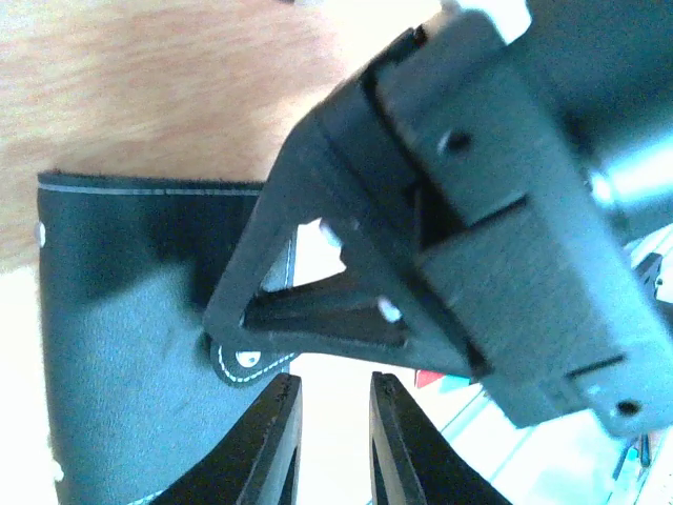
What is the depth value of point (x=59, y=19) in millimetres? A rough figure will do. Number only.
105
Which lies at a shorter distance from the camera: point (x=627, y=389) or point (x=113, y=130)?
point (x=627, y=389)
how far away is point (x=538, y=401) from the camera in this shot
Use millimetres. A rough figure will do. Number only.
62
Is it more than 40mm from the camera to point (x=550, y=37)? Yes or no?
yes
